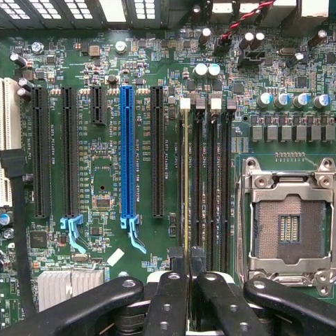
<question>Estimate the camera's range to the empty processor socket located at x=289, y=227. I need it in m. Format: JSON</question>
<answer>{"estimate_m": 0.200}</answer>
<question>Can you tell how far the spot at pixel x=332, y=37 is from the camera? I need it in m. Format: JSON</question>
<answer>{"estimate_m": 0.198}</answer>
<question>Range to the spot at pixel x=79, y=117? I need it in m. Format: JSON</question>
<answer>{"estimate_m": 0.196}</answer>
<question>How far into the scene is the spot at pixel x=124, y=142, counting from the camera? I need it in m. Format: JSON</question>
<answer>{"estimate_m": 0.189}</answer>
